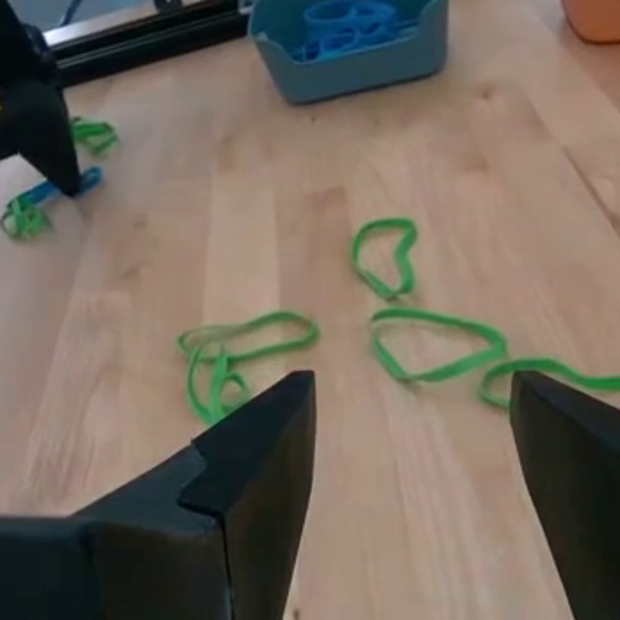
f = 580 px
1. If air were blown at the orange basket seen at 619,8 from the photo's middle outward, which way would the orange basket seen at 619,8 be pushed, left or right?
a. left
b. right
b.
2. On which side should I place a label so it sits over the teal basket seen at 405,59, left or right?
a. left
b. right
b.
